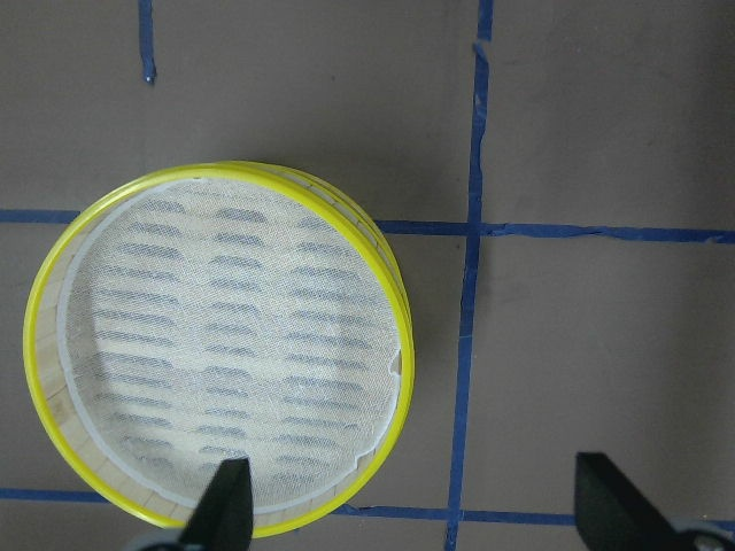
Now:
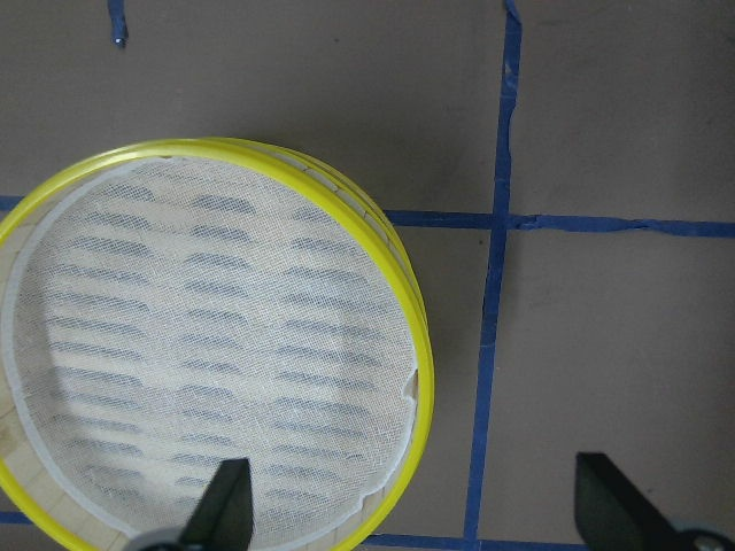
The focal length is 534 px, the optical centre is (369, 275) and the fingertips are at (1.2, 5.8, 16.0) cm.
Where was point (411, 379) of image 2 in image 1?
[396, 358]
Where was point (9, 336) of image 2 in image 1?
[63, 326]
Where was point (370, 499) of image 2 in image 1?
[363, 459]
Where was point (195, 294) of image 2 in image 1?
[218, 289]
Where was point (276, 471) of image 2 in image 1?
[284, 439]
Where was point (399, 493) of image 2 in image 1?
[386, 450]
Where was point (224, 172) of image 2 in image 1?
[242, 189]
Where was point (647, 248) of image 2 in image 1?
[600, 251]
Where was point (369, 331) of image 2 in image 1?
[361, 319]
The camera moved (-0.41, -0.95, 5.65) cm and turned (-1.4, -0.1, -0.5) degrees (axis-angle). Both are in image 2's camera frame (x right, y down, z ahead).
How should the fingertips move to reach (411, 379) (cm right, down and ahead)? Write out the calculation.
Same point in image 1: (396, 358)
Lens distortion: small
Without the rotation = (396, 358) rotated by (1.4, 0.1, 0.5) degrees = (396, 345)
Shift in y = 345 − 379 = -34 px
Pixels from centre = 345 − 275 = 70 px
Depth = (focal length × move down − pixels from centre × move ahead) / shift = (534 × (-0.95) − 70 × 5.65) / (-34) = (-507.3 − 395.5) / (-34) = -902.8 / (-34) = 26.6 cm
Right of the camera = (x − centre x) × depth / focal length = (411 − 369) × 26.6 / 534 = 2.1 cm
Down from the camera = (y − centre y) × depth / focal length = (379 − 275) × 26.6 / 534 = 5.2 cm
Offset = (right, down, depth) − fingertips = (2.1, 5.2, 26.6) − (1.2, 5.8, 16.0) = (0.9, -0.6, 10.6) cm
Would closing now pinch that exact spot? no
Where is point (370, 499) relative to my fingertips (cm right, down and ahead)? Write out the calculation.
Same point in image 1: (363, 459)
Lens distortion: small
Without the rotation = (363, 459) rotated by (1.4, 0.1, 0.5) degrees = (362, 444)
Shift in y = 444 − 499 = -55 px
Pixels from centre = 444 − 275 = 169 px
Depth = (focal length × move down − pixels from centre × move ahead) / shift = (534 × (-0.95) − 169 × 5.65) / (-55) = (-507.3 − 954.85) / (-55) = -1462.15 / (-55) = 26.6 cm
Right of the camera = (x − centre x) × depth / focal length = (370 − 369) × 26.6 / 534 = 0.0 cm
Down from the camera = (y − centre y) × depth / focal length = (499 − 275) × 26.6 / 534 = 11.2 cm
Offset = (right, down, depth) − fingertips = (0.0, 11.2, 26.6) − (1.2, 5.8, 16.0) = (-1.2, 5.4, 10.6) cm
Would closing now pinch that exact spot? no
